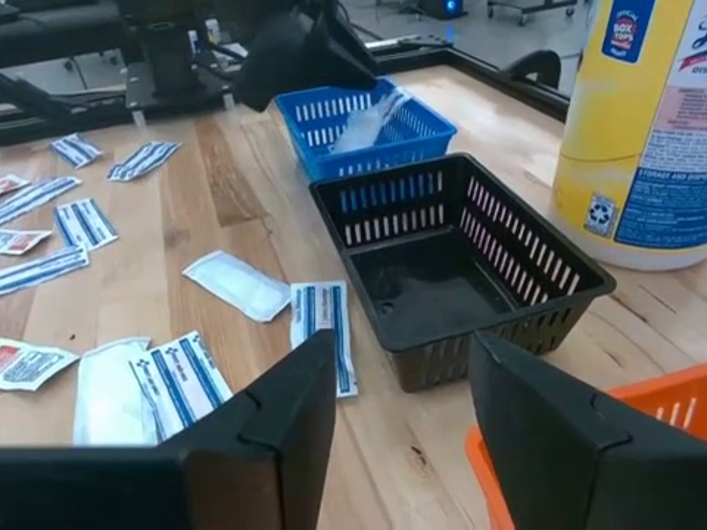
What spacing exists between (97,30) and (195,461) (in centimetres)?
97.4

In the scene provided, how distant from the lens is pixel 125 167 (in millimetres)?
471

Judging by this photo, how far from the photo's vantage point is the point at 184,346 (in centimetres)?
27.2

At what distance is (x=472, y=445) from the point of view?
156mm

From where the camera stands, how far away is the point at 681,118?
9.32 inches

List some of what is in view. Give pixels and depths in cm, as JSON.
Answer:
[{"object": "black tray", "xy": [454, 273], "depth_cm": 30.8}, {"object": "white pouch", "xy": [237, 284], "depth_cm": 31.5}]

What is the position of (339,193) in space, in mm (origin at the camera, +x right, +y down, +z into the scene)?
(-9, -46, 310)

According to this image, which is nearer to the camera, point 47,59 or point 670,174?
point 670,174

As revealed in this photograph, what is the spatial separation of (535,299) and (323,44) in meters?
0.238

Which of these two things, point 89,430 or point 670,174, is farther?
point 670,174

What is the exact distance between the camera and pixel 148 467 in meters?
0.035

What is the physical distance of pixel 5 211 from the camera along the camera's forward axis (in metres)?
0.416

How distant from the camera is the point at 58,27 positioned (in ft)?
2.564

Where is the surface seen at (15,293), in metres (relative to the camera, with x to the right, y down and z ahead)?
(-0.227, 0.019, 0.323)

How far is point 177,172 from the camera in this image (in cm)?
45.3

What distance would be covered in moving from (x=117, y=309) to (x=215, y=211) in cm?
12.1

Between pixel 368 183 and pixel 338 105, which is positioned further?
pixel 338 105

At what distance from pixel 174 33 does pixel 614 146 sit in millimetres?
491
